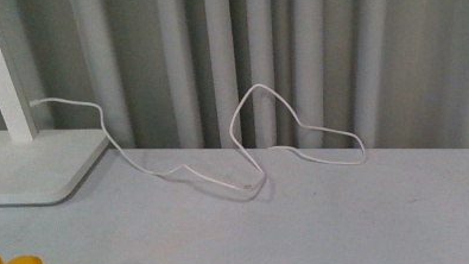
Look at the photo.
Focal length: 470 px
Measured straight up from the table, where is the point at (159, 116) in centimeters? 2.1 centimeters
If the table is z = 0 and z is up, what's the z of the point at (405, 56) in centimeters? 10.0 centimeters
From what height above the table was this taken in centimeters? 27.0 centimeters
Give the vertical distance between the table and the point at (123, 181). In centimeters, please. 0.0 centimeters
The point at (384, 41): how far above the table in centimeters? 12.1 centimeters
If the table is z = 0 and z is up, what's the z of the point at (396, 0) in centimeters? 16.7 centimeters
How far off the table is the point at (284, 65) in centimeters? 9.4 centimeters
